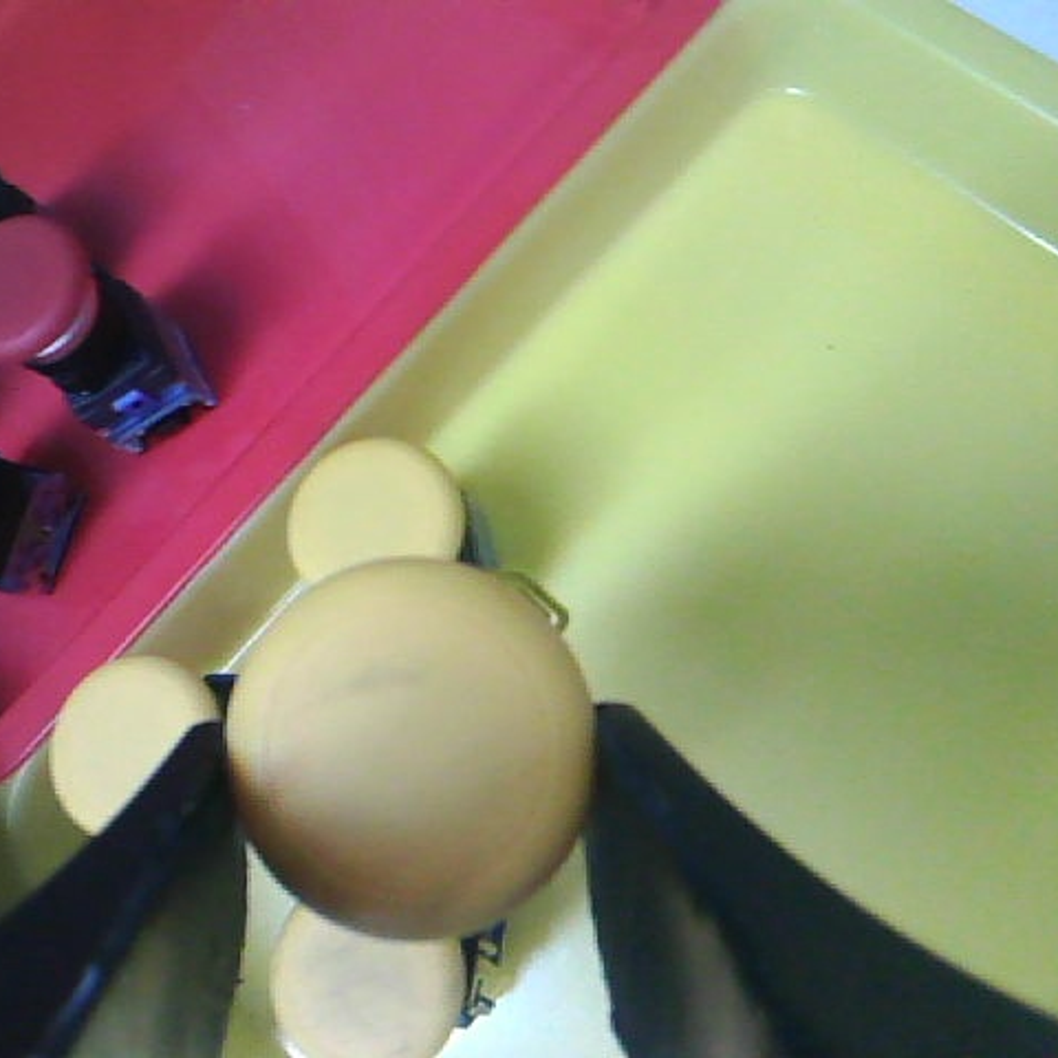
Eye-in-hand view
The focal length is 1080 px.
Input: How must the red tray at 298,170 translate in the camera frame (left/right, up/down, forward/back) to arrive where the yellow button at 411,721 is?
Output: Right by 3.3 centimeters; down by 12.6 centimeters; back by 23.8 centimeters
Input: Is the yellow button narrow enough for the robot's fingers, which open to 8.6 centimeters? Write 1 for yes and 0 for no.
Output: 1
Input: In which horizontal direction must the yellow tray at 772,395 be translated to be centred in the frame?
Output: Left
Input: versus the yellow tray at 772,395, is the yellow button farther or closer in camera depth?
Output: Closer
